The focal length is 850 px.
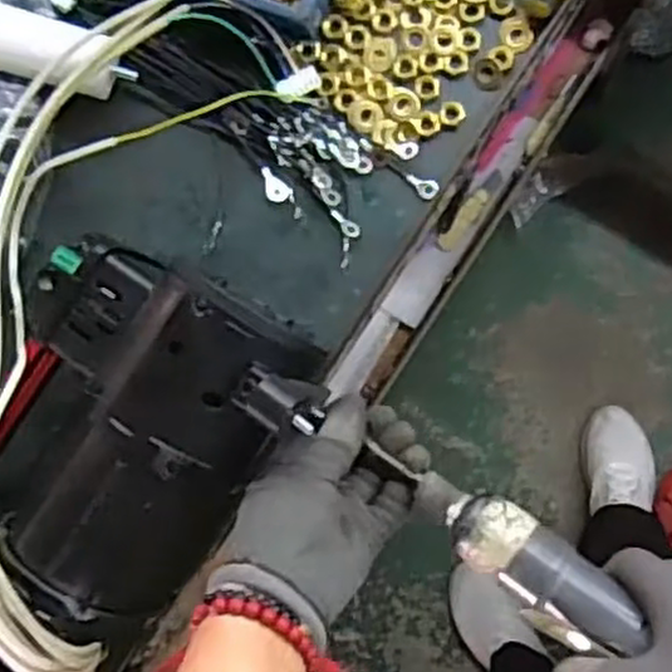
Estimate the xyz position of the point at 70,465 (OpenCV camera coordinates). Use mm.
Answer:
(-141, 69, 491)

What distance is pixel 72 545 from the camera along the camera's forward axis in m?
0.483

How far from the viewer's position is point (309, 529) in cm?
46.0

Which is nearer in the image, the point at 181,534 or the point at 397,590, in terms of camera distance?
the point at 181,534

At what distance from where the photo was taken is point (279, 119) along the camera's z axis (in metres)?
0.562

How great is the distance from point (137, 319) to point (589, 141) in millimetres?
904

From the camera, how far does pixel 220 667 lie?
1.314ft

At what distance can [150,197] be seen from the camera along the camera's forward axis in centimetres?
58.8

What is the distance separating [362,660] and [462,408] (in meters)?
0.391

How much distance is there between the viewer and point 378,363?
37.76 inches

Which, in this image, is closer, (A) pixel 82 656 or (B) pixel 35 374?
(A) pixel 82 656

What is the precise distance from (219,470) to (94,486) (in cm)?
6.5

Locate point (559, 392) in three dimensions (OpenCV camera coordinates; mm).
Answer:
(332, 83, 1230)

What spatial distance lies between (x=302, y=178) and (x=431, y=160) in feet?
0.285

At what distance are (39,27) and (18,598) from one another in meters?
0.359

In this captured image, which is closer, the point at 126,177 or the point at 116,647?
the point at 116,647

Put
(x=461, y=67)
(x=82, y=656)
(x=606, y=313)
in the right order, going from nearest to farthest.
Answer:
1. (x=82, y=656)
2. (x=461, y=67)
3. (x=606, y=313)

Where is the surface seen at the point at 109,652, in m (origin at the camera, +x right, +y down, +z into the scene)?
(-0.119, 0.170, 0.494)

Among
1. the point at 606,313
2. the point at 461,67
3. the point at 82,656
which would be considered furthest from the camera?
the point at 606,313

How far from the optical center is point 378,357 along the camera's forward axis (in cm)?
96.0

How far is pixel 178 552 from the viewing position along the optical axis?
50.1 centimetres

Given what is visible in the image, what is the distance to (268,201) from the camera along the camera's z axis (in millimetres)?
583

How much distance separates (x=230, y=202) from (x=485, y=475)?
0.798m
